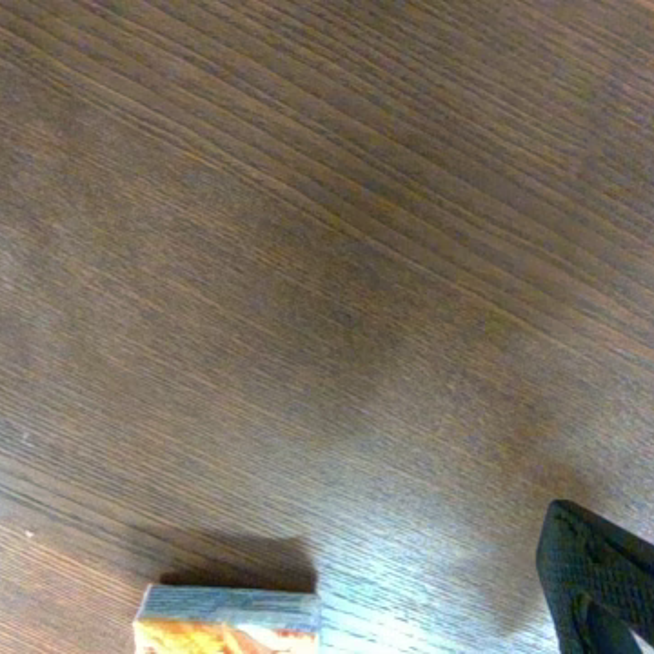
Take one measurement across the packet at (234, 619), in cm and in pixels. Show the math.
Physical span: about 7.4 cm
Edges: (135, 619), (320, 619)
Apparent span = 320 - 135 = 185 px
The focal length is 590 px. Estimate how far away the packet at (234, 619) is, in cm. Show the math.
Depth = focal length * physical span / apparent span = 590 * 7.4 / 185 = 23.6 cm
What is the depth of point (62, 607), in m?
0.266
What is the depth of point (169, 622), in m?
0.232
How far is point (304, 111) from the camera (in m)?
0.202
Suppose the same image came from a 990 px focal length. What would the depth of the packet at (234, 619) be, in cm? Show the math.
Depth = focal length * physical span / apparent span = 990 * 7.4 / 185 = 39.6 cm
